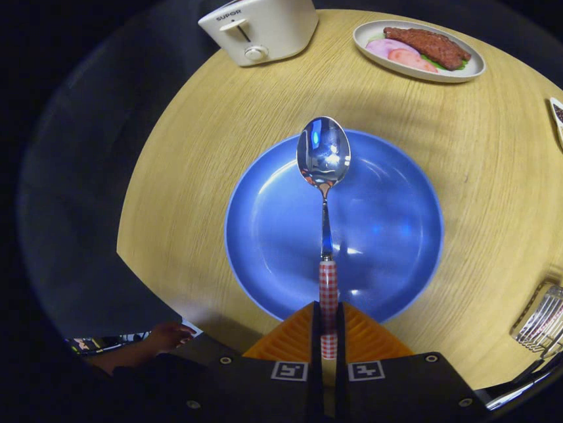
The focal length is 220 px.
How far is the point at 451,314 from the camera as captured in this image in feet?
0.477

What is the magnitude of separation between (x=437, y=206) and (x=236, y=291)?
241 millimetres

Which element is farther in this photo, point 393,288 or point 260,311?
point 260,311

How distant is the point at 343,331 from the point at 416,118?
0.815ft

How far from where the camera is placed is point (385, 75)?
0.207 metres

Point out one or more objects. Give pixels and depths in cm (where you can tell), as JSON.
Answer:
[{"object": "wire cutlery holder", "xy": [550, 318]}, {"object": "pale wooden tabletop", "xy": [482, 137], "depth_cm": 15.2}, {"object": "round blue plate", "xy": [390, 237], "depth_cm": 17.7}, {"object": "shiny metal spoon", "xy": [324, 170], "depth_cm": 14.2}]

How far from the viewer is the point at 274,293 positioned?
207mm

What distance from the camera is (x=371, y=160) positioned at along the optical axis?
0.191 metres

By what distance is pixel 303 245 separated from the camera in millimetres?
208

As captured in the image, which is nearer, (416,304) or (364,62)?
(416,304)

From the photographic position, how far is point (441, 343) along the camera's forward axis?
142 millimetres

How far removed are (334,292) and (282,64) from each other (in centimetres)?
36.0

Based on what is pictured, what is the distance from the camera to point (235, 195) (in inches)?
8.43

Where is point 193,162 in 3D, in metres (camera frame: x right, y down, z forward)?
(-0.132, -0.081, 0.291)

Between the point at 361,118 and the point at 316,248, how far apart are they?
0.172 meters

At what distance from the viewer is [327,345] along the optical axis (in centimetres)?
11.9

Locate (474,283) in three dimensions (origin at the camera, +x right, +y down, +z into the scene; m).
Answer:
(0.191, 0.085, 0.141)

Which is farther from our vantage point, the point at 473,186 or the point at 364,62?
the point at 364,62
